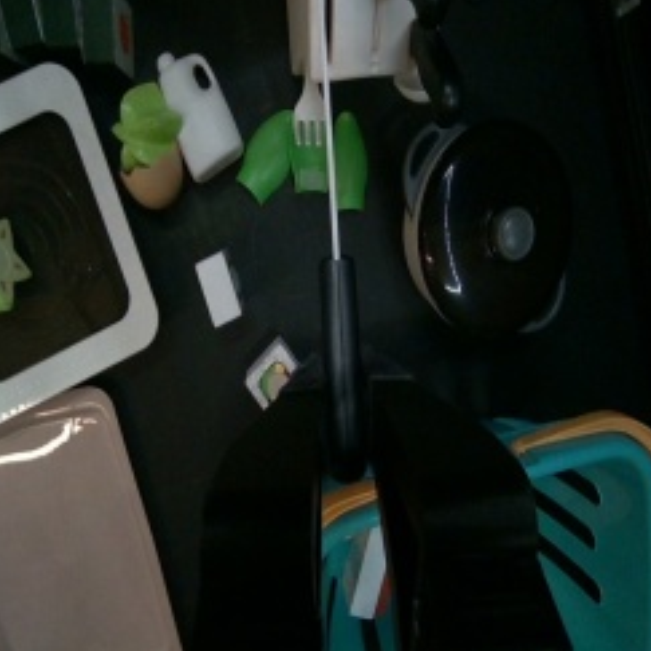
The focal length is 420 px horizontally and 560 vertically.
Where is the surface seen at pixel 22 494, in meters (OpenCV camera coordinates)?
(-0.241, 0.101, 0.329)

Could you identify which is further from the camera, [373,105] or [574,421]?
[373,105]

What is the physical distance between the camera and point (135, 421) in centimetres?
33.4

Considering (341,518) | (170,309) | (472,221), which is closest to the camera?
(341,518)

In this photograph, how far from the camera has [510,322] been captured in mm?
300

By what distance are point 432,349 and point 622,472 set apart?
0.472 ft

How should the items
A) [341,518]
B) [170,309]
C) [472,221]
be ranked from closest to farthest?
[341,518], [472,221], [170,309]

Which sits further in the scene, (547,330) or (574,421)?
(547,330)

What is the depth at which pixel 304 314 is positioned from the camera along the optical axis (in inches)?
13.33

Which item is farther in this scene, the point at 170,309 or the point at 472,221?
the point at 170,309

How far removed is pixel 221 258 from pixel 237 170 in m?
0.06

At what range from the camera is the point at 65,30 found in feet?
0.83

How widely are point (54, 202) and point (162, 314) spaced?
0.09 meters

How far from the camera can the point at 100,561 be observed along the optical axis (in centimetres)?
34.4

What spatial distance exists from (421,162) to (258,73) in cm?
13.0

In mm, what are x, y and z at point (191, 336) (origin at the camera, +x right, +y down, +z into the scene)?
(-106, 6, 330)

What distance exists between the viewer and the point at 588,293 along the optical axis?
365mm

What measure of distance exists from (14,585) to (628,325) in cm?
54.8

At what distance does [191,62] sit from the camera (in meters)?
0.29

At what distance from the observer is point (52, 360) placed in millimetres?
285

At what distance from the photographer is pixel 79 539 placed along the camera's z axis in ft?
1.11

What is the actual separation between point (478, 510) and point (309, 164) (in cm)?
26.8

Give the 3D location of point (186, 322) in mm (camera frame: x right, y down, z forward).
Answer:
(-109, -2, 328)
